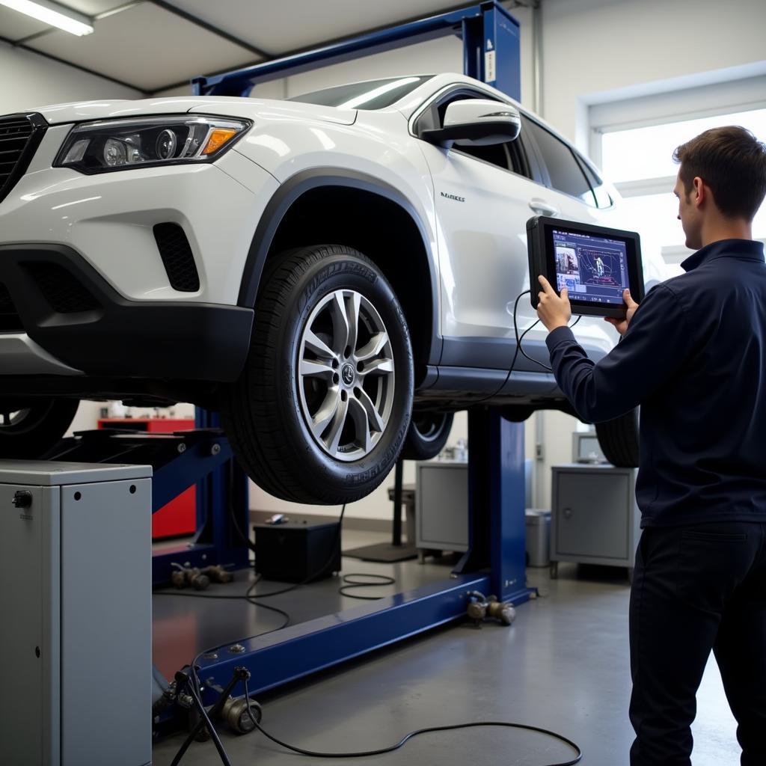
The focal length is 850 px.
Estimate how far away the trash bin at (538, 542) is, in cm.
567.6
